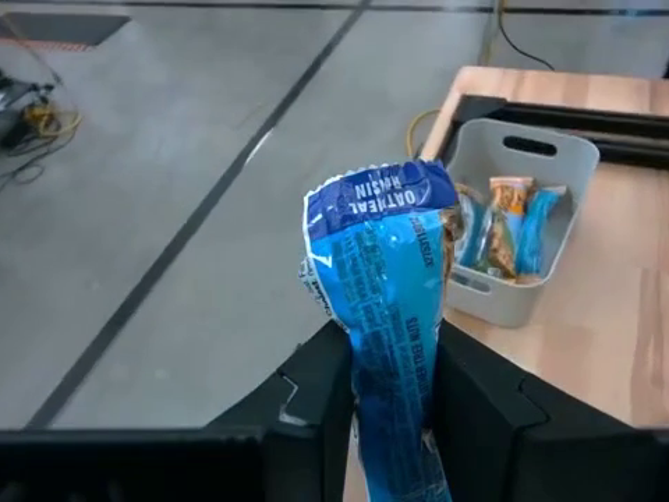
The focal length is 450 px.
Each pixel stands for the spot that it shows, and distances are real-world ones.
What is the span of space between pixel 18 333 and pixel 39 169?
3.373 ft

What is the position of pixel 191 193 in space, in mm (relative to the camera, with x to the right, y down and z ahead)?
(-617, -250, 1972)

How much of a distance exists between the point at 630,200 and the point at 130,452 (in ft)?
1.846

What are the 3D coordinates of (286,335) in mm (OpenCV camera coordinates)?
(-151, 267, 1430)

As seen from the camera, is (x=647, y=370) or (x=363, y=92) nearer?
(x=647, y=370)

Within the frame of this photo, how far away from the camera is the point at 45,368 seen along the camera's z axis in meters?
1.532

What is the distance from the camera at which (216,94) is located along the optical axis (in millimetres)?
2454

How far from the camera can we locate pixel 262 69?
2537 millimetres

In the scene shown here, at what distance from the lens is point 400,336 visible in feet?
0.280

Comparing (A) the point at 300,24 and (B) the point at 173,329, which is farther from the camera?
(A) the point at 300,24

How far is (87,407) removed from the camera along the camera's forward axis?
1408mm

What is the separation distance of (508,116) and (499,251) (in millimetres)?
254

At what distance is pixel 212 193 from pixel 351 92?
2.798 ft

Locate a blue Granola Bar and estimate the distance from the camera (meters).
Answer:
(377,265), 0.084 meters

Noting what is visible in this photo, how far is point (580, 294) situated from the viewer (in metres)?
0.422

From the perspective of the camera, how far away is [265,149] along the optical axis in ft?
6.786

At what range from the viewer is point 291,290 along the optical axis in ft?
5.042

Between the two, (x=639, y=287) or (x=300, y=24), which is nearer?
(x=639, y=287)
